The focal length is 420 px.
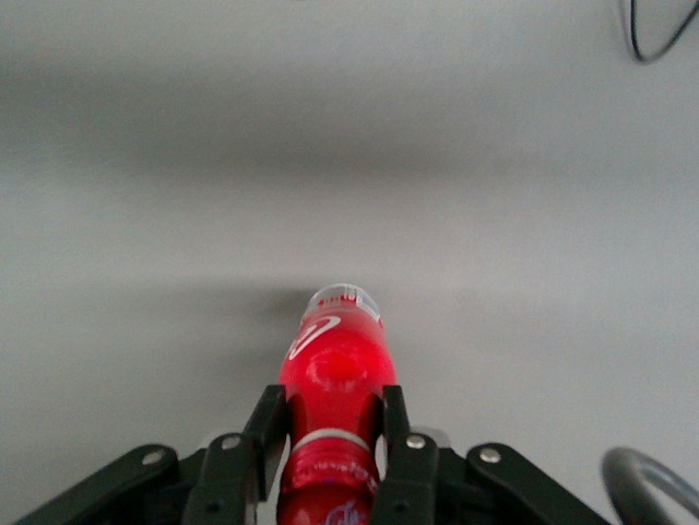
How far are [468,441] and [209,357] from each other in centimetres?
21.5

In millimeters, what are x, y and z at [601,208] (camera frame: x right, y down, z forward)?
(182, -41, 309)

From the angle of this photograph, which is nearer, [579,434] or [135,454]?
[135,454]

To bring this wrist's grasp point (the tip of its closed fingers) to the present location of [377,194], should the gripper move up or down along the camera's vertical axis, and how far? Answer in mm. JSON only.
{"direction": "up", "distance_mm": 103}

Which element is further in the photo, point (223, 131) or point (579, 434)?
point (579, 434)

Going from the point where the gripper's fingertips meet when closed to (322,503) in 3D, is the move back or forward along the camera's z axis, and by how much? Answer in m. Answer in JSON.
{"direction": "back", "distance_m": 0.051}

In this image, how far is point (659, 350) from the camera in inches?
12.95

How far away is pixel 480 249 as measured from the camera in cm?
31.3

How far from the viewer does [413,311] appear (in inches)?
12.57

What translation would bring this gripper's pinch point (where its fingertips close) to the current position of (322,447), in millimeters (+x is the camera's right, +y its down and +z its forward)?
(1, -2, -38)

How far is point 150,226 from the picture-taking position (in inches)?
12.21

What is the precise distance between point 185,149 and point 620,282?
1.115 feet

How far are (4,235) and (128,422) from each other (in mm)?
170

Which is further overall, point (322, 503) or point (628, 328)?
point (628, 328)

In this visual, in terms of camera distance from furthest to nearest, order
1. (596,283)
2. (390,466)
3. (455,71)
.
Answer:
(596,283), (455,71), (390,466)

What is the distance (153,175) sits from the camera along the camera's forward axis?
30.4cm

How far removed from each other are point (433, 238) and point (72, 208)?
267 millimetres

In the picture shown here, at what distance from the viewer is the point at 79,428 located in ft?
1.101

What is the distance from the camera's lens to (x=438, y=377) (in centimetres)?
32.7

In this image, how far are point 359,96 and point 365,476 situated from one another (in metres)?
0.252

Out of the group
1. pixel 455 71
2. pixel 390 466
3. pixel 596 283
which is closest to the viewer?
pixel 390 466

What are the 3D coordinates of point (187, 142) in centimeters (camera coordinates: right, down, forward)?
(-12.0, -8.6, 30.0)

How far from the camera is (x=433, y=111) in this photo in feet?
0.971

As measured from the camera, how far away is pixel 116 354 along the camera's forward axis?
326 mm

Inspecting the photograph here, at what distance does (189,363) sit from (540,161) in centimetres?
30.4

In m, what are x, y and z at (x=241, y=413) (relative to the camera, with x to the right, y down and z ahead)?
(-0.089, 0.119, 0.331)

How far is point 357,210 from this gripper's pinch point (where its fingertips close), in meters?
0.179
